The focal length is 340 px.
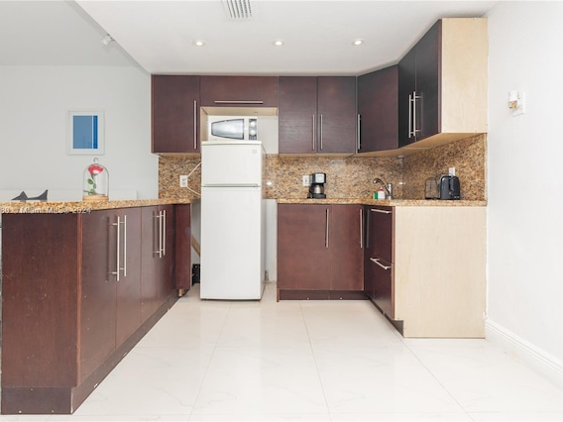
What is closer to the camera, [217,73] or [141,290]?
[141,290]

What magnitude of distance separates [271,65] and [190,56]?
68cm

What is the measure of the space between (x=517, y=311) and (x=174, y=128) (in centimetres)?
296

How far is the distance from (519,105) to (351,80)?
165 cm

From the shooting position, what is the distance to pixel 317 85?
3219 mm

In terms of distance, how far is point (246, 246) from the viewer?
2.98 m

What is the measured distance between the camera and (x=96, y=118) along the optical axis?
3.69m

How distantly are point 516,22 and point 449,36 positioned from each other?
379 millimetres

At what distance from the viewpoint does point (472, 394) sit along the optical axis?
1.50 metres

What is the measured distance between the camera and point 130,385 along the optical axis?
157cm

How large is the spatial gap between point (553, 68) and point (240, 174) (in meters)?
2.15

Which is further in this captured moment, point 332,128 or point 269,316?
point 332,128

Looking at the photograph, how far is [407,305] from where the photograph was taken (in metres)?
2.17

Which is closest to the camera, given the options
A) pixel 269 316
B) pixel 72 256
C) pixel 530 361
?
pixel 72 256

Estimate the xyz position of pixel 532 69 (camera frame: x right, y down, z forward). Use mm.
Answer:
(1275, -717, 1746)

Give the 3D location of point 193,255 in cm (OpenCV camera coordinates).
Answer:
(-94, 47, 367)

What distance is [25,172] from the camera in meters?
3.70

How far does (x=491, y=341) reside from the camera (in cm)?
208

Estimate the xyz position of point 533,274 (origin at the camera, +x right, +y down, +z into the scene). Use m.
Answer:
(1.28, 0.32, 1.74)

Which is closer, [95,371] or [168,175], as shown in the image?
[95,371]

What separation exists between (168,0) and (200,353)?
207cm

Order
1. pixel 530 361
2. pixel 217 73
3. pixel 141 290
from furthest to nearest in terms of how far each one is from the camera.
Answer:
1. pixel 217 73
2. pixel 141 290
3. pixel 530 361

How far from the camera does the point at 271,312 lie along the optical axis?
2.69 metres
